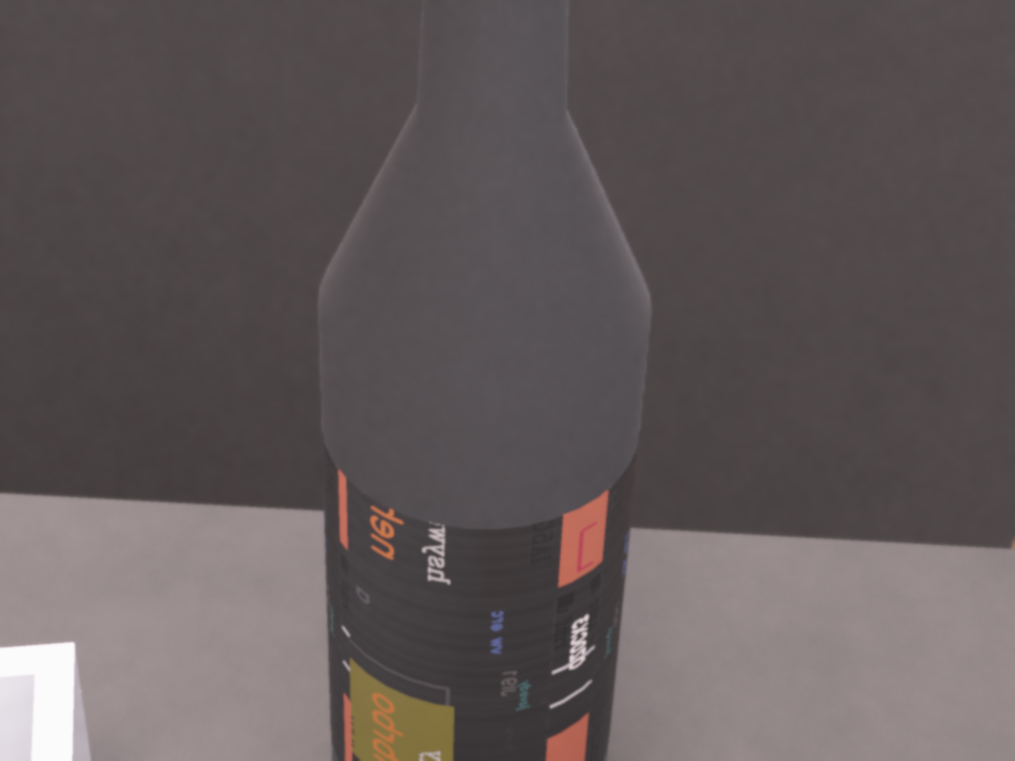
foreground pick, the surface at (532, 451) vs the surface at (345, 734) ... the surface at (532, 451)
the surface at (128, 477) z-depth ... 42.1in
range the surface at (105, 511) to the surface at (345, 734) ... 6.8in
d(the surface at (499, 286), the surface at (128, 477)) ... 25.8in
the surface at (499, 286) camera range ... 17.5in
